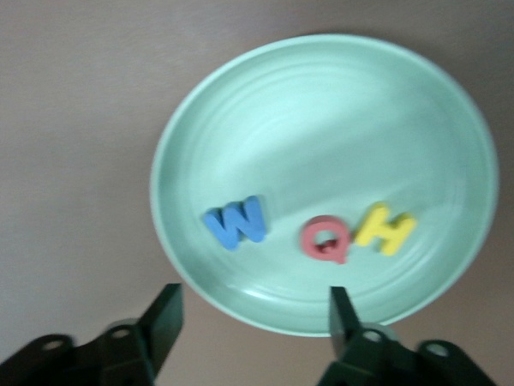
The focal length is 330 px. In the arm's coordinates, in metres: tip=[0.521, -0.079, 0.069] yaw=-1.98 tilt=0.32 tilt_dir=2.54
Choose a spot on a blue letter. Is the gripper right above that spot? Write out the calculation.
Blue letter: at (236, 220)
Going straight down, the gripper lands at: (267, 236)
Error right in the image ≈ -0.019 m
Error up in the image ≈ 0.014 m
Image right, in the arm's axes = (cos(yaw), sin(yaw)) = (cos(-1.98), sin(-1.98)) = (-0.398, -0.917)
Image up, in the arm's axes = (-sin(yaw), cos(yaw)) = (0.917, -0.398)
Move = error right · image right + error up · image up = -0.019 · (-0.398, -0.917) + 0.014 · (0.917, -0.398) = (0.020, 0.012) m
New position = tip + move = (0.521, -0.079) + (0.020, 0.012) = (0.541, -0.067) m
Distance to move = √(0.020² + 0.012²) = 0.023 m
Lined up (within 0.02 m)? 0.023 ≥ 0.02, so no
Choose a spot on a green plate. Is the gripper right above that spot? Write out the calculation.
Green plate: at (334, 124)
Going straight down, the gripper lands at: (267, 236)
Error right in the image ≈ 0.041 m
Error up in the image ≈ 0.077 m
Image right, in the arm's axes = (cos(yaw), sin(yaw)) = (cos(-1.98), sin(-1.98)) = (-0.398, -0.917)
Image up, in the arm's axes = (-sin(yaw), cos(yaw)) = (0.917, -0.398)
Move = error right · image right + error up · image up = 0.041 · (-0.398, -0.917) + 0.077 · (0.917, -0.398) = (0.054, -0.068) m
New position = tip + move = (0.521, -0.079) + (0.054, -0.068) = (0.575, -0.147) m
Distance to move = √(0.054² + (-0.068)²) = 0.087 m
Lined up (within 0.02 m)? 0.087 ≥ 0.02, so no
